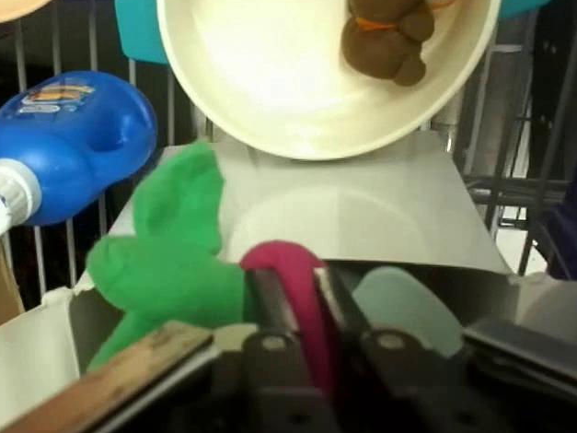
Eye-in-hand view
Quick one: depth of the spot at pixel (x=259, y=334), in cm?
~12.9 centimetres
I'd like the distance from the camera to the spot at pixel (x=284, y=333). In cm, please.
~13.1 centimetres
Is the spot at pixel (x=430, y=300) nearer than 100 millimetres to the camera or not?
no
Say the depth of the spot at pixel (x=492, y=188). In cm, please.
~36.0 centimetres
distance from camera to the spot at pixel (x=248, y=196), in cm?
~27.1 centimetres
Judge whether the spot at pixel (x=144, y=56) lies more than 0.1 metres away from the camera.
yes
